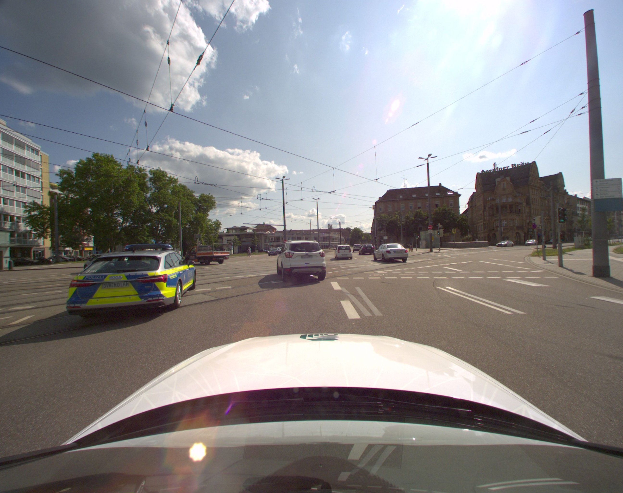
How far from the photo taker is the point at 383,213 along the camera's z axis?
76858mm

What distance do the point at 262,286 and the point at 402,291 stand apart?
15.7 feet

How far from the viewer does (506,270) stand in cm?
1197

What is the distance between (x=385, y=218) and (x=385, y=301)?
64.0 m

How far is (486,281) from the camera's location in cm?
888

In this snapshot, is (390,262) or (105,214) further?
(105,214)

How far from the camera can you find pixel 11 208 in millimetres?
39716

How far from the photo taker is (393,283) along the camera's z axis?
867cm

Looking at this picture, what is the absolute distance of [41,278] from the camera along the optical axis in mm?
15531

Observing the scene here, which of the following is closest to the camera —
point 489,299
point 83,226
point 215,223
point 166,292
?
point 166,292

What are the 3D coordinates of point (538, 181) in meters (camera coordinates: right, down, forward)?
(75.28, -21.23, 78.69)

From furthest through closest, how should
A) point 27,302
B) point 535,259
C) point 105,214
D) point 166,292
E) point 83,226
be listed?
point 105,214
point 83,226
point 535,259
point 27,302
point 166,292

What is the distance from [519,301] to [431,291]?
2.07 metres

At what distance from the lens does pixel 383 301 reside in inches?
245

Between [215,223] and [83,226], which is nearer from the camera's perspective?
[83,226]

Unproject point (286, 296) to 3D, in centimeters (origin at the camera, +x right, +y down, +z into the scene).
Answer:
(-87, 148, 682)

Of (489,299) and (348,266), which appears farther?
(348,266)

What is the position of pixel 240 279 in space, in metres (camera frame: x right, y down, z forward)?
(-3.46, 1.57, 10.72)

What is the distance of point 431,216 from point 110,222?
74466mm

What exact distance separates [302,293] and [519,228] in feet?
279

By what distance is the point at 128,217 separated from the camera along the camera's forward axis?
52622 millimetres

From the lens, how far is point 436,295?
265 inches

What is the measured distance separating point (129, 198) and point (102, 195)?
13.7 ft
